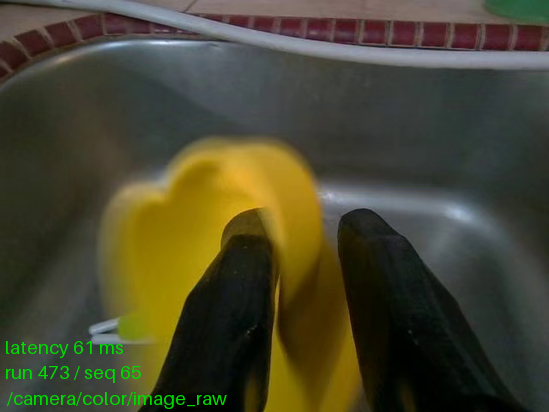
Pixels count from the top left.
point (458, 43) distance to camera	0.216 metres
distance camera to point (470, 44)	0.214 metres
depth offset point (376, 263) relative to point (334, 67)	-0.163 metres
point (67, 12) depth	0.260 metres
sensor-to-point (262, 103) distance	0.259 metres
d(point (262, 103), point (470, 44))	0.143 metres
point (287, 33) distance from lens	0.226 metres
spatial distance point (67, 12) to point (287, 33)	0.175 metres
